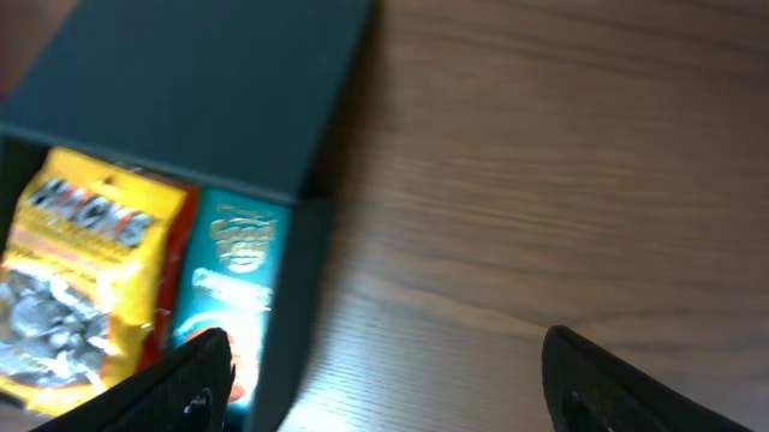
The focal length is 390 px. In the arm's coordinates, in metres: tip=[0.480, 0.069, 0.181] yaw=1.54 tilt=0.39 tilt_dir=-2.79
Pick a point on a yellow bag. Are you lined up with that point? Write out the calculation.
Yellow bag: pixel (94, 215)
Where the gripper would land: (422, 246)
Gap right in the image ≈ -0.202 m
Gap up in the image ≈ 0.023 m
Image right, in the arm's axes = (cos(yaw), sin(yaw)) = (cos(1.54), sin(1.54)) = (0.031, 1.000)
Image up, in the arm's axes = (-sin(yaw), cos(yaw)) = (-1.000, 0.031)
Move = gap right × image right + gap up × image up = -0.202 × (0.031, 1.000) + 0.023 × (-1.000, 0.031) = (-0.029, -0.201) m
Goal = tip + move = (0.480, 0.069) + (-0.029, -0.201) = (0.451, -0.132) m
Length of the move = √((-0.029)² + (-0.201)²) = 0.203 m
Lined up (within 0.02 m)? 0.203 ≥ 0.02, so no
